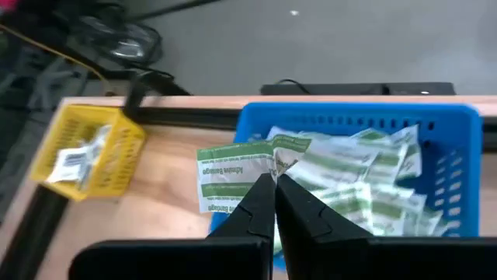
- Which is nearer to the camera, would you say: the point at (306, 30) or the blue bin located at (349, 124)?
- The blue bin located at (349, 124)
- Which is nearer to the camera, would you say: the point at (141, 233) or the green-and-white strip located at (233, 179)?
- The green-and-white strip located at (233, 179)
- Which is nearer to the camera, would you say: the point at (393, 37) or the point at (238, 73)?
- The point at (393, 37)
